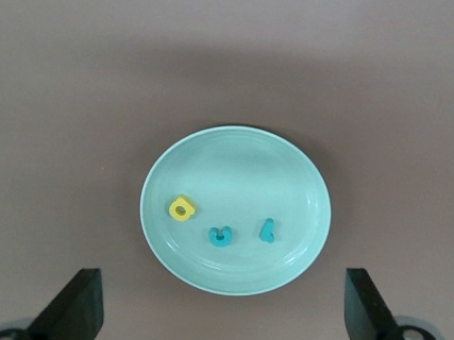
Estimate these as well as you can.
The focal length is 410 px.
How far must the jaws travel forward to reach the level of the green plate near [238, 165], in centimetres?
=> 27.0cm
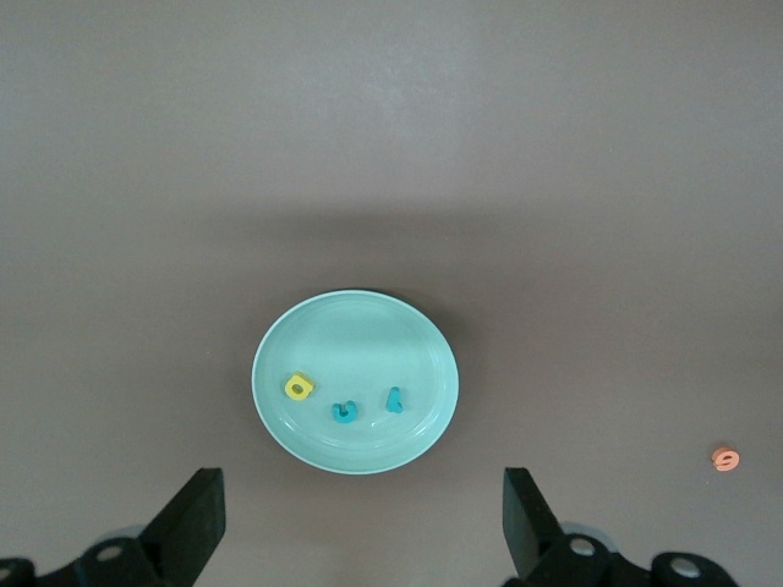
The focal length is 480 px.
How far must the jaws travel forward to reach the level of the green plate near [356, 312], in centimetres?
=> 29.1cm
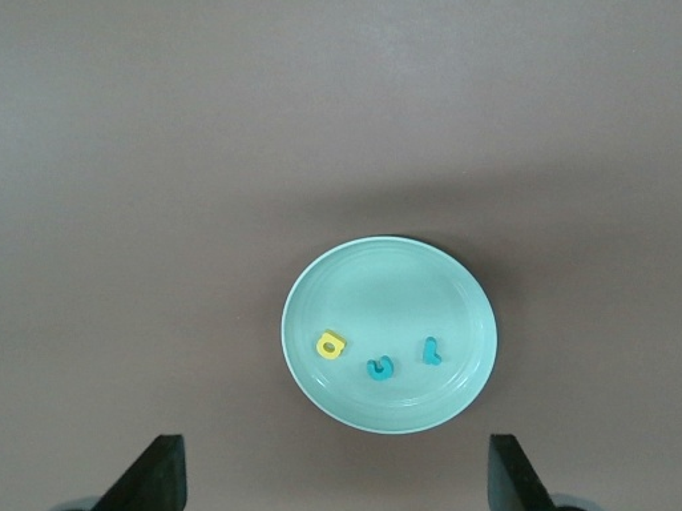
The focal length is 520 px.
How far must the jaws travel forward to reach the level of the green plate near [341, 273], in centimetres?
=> 31.7cm
